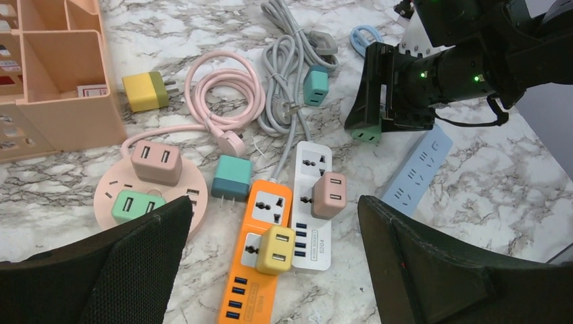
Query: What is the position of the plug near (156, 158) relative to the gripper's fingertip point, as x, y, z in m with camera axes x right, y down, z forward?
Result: [-0.116, -0.025, 0.121]
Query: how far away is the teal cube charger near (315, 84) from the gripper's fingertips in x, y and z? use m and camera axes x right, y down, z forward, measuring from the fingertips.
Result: [0.044, -0.134, 0.268]
